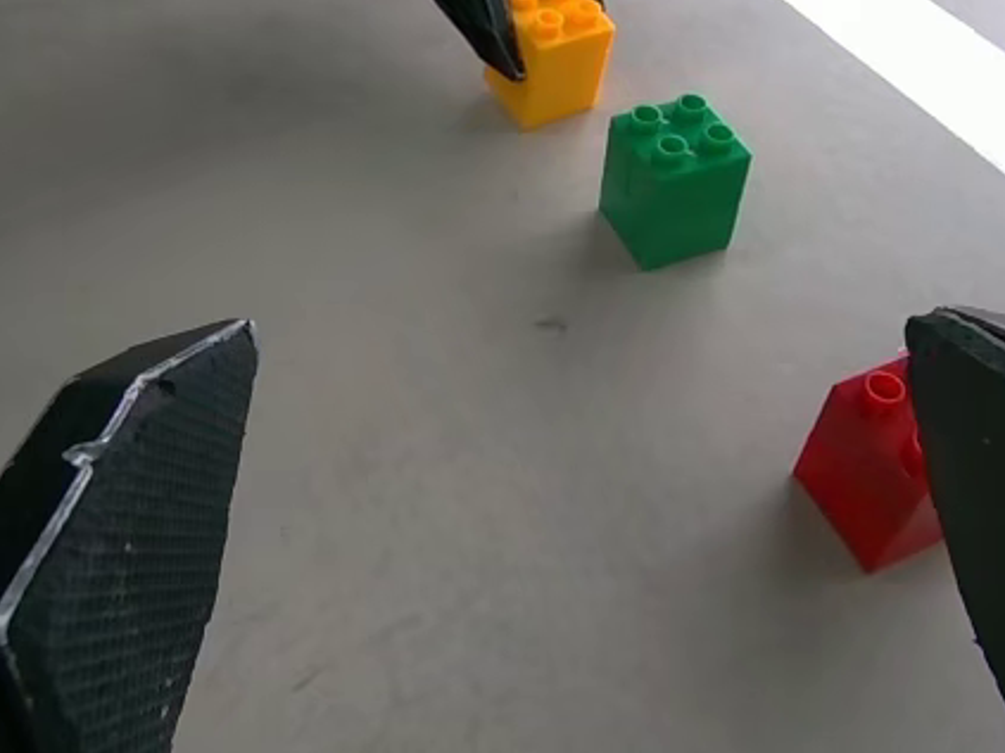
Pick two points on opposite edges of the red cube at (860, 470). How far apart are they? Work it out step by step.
True size ≈ 4.3 cm
Edge pixels: (843, 381), (879, 565)
Size in pixels = √((879 − 843)² + (565 − 381)²) = 187 px
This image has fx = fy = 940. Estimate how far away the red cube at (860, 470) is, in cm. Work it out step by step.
Depth = focal length × true size ÷ size in pixels = 940 × 4.3 ÷ 187 = 21.6 cm
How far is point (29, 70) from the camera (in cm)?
34.3
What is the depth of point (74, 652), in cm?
6.2
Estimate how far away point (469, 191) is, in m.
0.300
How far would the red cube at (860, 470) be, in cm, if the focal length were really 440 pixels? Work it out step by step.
Depth = focal length × true size ÷ size in pixels = 440 × 4.3 ÷ 187 = 10.1 cm
